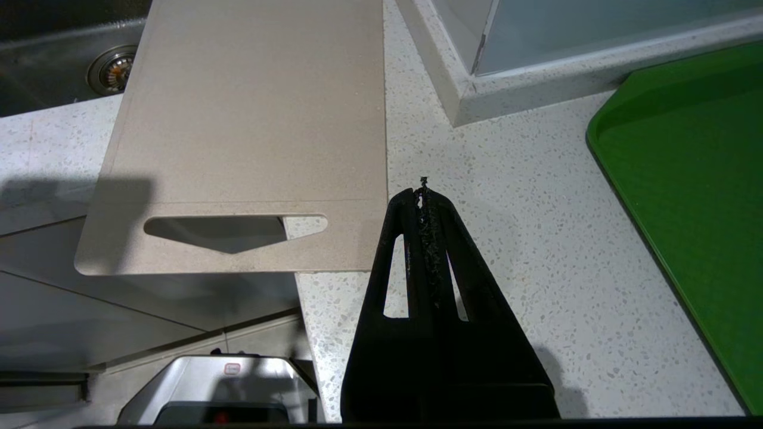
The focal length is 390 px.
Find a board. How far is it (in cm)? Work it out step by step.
Pixel: (257, 118)
Endpoints: (111, 137), (385, 137)
Apparent size = 385 − 111 = 274 px
Physical size ≈ 25.1 cm
Distance = focal length × physical size / apparent size = 390 × 25.1 / 274 = 35.7 cm
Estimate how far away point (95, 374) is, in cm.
111.1
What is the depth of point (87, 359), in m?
0.960
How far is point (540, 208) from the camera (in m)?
0.330
